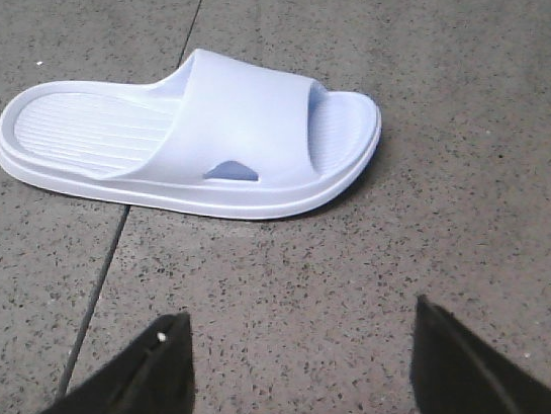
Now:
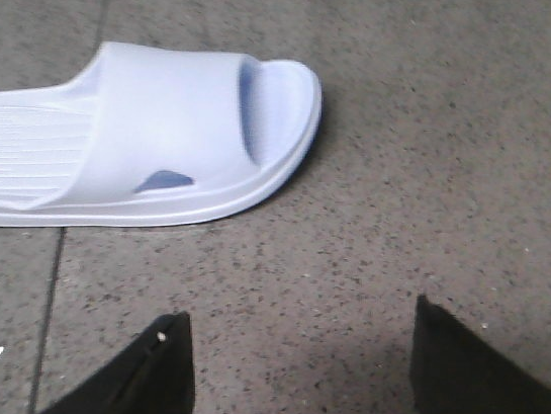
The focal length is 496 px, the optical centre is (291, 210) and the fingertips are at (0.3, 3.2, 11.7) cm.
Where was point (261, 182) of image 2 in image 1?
[318, 190]
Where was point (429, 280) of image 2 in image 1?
[472, 305]
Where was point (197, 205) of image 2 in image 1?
[257, 201]
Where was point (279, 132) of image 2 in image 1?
[339, 150]
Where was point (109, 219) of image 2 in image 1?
[173, 202]
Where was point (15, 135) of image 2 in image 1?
[100, 119]
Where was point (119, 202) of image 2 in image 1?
[187, 186]
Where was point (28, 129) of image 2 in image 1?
[112, 116]
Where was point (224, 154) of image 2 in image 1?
[289, 156]
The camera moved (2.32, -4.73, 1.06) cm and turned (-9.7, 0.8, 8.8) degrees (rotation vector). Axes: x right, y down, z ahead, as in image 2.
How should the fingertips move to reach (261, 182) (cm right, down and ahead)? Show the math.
Match in image 1: (318, 190)
Lens distortion: small
Without the rotation = (318, 190) rotated by (9.7, -0.8, -8.8) degrees = (302, 101)
Parallax in y = 101 - 182 = -81 px
Pixels from centre = 101 - 210 = -109 px
Depth = (focal length * move down - pixels from centre * move ahead) / parallax = (496 * (-4.73) - (-109) * 1.06) / (-81) = (-2346.08 - (-115.54)) / (-81) = -2230.54 / (-81) = 27.5 cm
Right of the camera = (x - centre x) * depth / focal length = (261 - 291) * 27.5 / 496 = -1.7 cm
Down from the camera = (y - centre y) * depth / focal length = (182 - 210) * 27.5 / 496 = -1.6 cm
Offset = (right, down, depth) - fingertips = (-1.7, -1.6, 27.5) - (0.3, 3.2, 11.7) = (-2.0, -4.8, 15.8) cm
Between the fingers? no
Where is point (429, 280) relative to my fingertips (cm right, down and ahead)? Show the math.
Match in image 1: (472, 305)
Lens distortion: small
Without the rotation = (472, 305) rotated by (9.7, -0.8, -8.8) degrees = (468, 192)
Parallax in y = 192 - 280 = -88 px
Pixels from centre = 192 - 210 = -18 px
Depth = (focal length * move down - pixels from centre * move ahead) / parallax = (496 * (-4.73) - (-18) * 1.06) / (-88) = (-2346.08 - (-19.08)) / (-88) = -2327 / (-88) = 26.4 cm
Right of the camera = (x - centre x) * depth / focal length = (429 - 291) * 26.4 / 496 = 7.3 cm
Down from the camera = (y - centre y) * depth / focal length = (280 - 210) * 26.4 / 496 = 3.7 cm
Offset = (right, down, depth) - fingertips = (7.3, 3.7, 26.4) - (0.3, 3.2, 11.7) = (7.0, 0.5, 14.7) cm
Between the fingers? no
